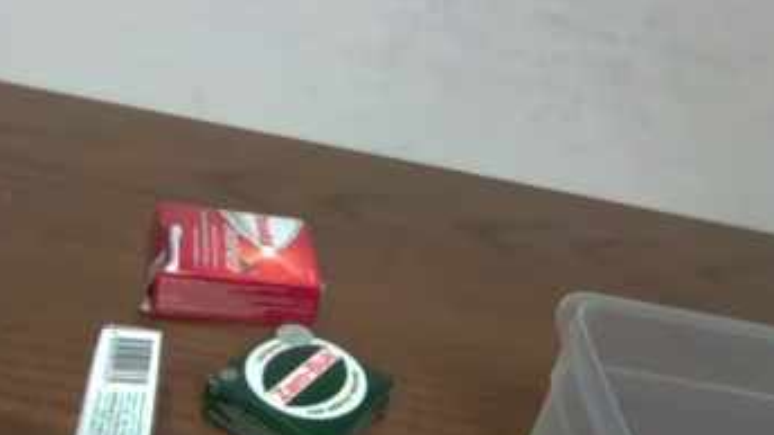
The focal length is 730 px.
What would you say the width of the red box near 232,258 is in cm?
8.8

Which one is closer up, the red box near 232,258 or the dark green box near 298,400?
dark green box

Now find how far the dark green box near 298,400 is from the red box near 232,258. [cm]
10.1

